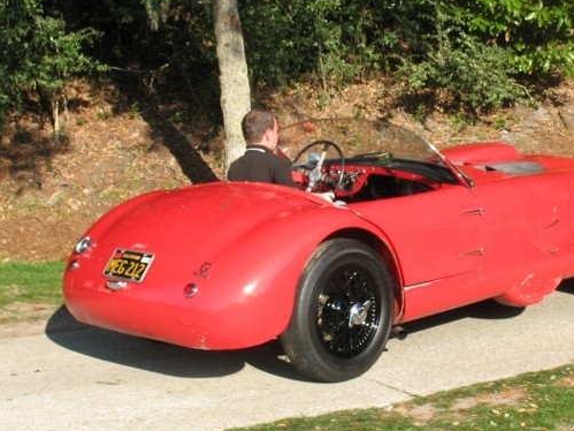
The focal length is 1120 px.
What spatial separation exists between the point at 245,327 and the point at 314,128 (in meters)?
2.14

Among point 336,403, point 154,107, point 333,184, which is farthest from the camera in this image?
point 154,107

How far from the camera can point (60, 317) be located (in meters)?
8.47

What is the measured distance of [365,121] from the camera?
7857mm

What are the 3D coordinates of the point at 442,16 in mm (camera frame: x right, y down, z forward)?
(2017, -2581, 14440)

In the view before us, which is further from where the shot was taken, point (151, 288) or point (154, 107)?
point (154, 107)

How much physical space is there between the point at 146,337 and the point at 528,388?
222 cm

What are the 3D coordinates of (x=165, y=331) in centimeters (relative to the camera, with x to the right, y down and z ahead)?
(-68, 65, 636)

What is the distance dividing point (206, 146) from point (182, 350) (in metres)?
6.57

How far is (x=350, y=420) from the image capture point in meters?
6.00

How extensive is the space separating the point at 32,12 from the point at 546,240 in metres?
7.13

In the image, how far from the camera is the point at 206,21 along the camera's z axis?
1394 centimetres

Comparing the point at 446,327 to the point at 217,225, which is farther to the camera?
the point at 446,327

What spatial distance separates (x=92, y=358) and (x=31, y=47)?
644cm

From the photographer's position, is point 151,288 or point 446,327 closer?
point 151,288

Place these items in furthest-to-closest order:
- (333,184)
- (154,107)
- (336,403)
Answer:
(154,107) → (333,184) → (336,403)

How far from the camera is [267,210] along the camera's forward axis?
22.1ft

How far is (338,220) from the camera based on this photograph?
6.64m

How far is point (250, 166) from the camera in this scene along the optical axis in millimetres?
7452

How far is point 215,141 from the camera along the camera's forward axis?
1392 cm

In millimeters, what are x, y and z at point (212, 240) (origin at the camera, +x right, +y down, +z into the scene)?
(-428, 142, 6517)

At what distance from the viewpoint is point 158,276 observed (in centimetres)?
647

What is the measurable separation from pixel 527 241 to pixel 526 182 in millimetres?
434
